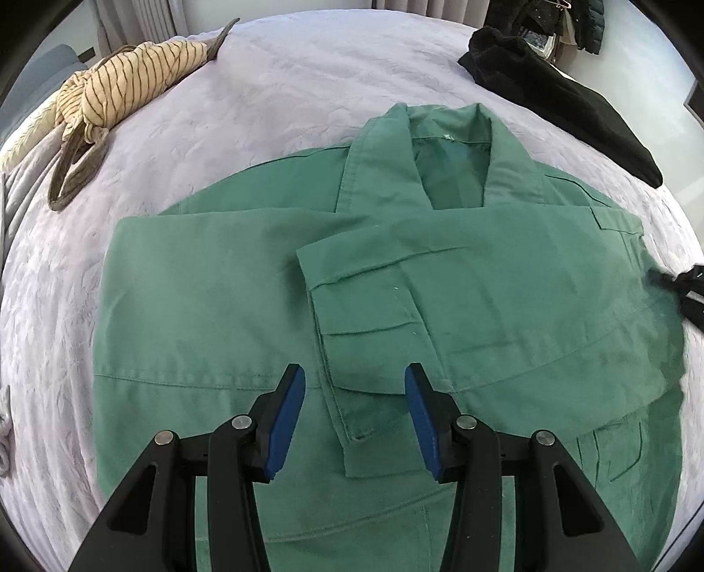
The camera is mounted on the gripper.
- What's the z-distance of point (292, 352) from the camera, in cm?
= 12.9
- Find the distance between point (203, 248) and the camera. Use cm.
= 14.4
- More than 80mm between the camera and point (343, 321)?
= Yes
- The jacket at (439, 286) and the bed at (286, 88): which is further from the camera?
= bed
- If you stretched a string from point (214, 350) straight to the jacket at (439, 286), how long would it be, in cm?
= 12.4
